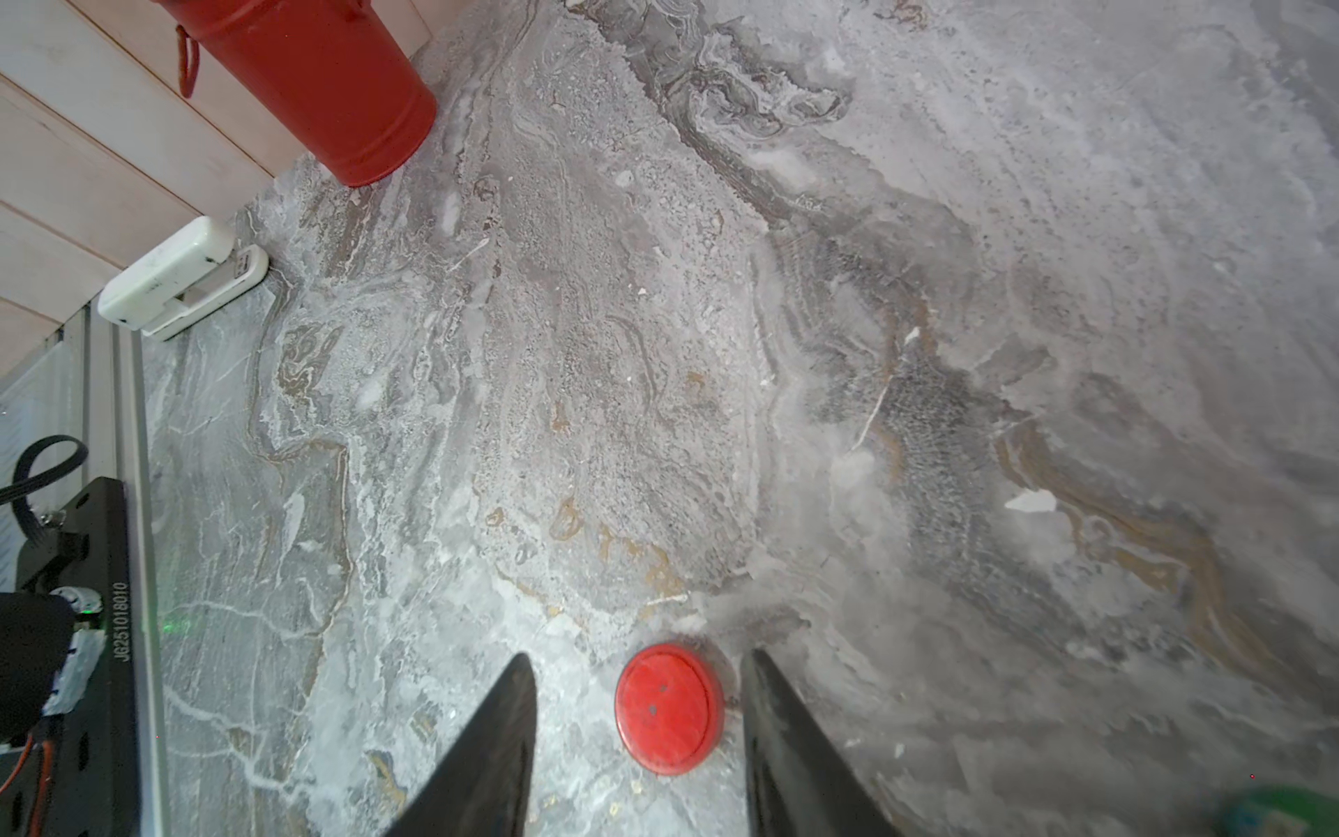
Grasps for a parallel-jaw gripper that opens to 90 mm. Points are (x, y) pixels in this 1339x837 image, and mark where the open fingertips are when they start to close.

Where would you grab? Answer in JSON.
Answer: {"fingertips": [[639, 614], [712, 810]]}

